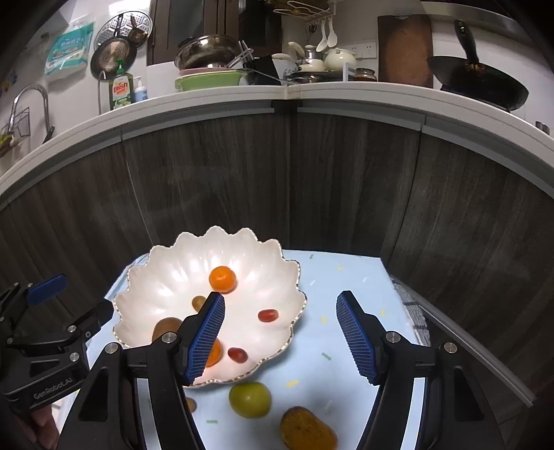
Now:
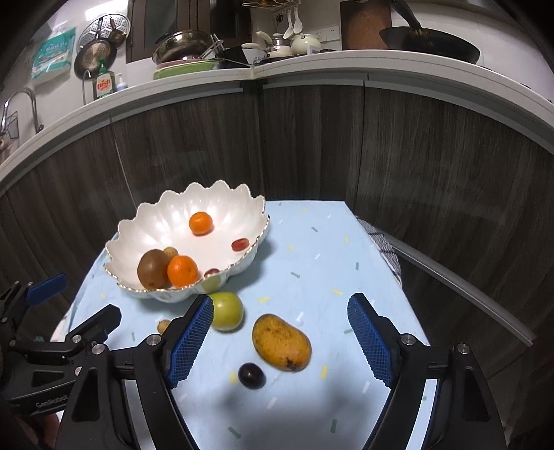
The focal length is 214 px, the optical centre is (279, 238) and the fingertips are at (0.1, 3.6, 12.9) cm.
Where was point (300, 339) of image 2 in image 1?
[329, 438]
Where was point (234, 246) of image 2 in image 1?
[261, 317]
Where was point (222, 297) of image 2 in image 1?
[252, 393]
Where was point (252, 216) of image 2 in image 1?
[283, 282]
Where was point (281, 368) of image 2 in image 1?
out of view
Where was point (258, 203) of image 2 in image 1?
[291, 269]
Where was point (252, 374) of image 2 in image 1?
out of view
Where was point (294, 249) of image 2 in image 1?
[327, 322]
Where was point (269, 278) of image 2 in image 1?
[299, 357]
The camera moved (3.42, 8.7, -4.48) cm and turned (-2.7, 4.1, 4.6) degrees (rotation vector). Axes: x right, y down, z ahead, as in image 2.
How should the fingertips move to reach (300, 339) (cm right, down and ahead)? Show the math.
Match in image 1: (329, 438)
Lens distortion: too large to triangulate
Depth ≈ 19.1 cm
Right of the camera ≈ 2.0 cm
Down from the camera ≈ 9.8 cm
Offset = (right, down, depth) − fingertips = (2.0, 9.8, 19.1) − (0.1, 3.6, 12.9) = (1.9, 6.2, 6.2) cm
Is that point where the fingertips would close? no
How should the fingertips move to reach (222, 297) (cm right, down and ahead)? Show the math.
Match in image 1: (252, 393)
Lens distortion: too large to triangulate
Depth ≈ 22.6 cm
Right of the camera ≈ -6.4 cm
Down from the camera ≈ 6.5 cm
Offset = (right, down, depth) − fingertips = (-6.4, 6.5, 22.6) − (0.1, 3.6, 12.9) = (-6.5, 2.9, 9.7) cm
Is that point where the fingertips would close? no
